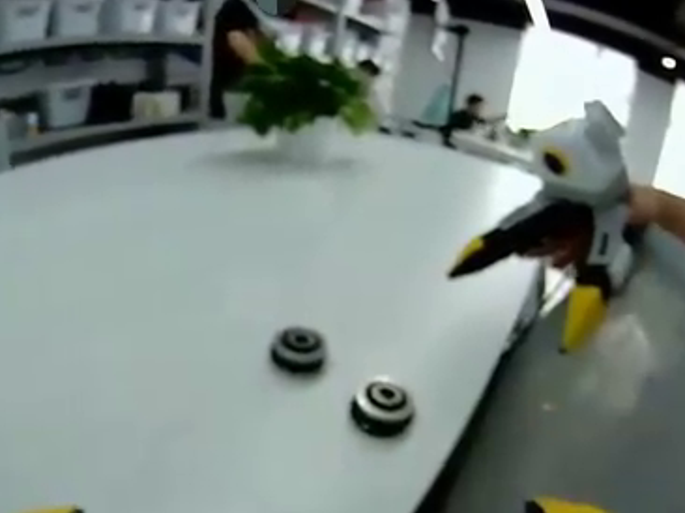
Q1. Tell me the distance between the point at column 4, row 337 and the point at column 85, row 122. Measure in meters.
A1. That's roughly 2.287 m.

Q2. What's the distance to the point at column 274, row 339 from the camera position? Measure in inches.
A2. Looks like 11.5 in.

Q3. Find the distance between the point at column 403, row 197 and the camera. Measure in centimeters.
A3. About 83.1 cm from the camera.

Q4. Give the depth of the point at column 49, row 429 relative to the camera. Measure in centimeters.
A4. Roughly 18.9 cm from the viewpoint.

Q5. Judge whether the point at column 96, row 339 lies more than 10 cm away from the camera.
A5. Yep

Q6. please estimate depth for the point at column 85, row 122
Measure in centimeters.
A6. I'd estimate 195.4 cm.

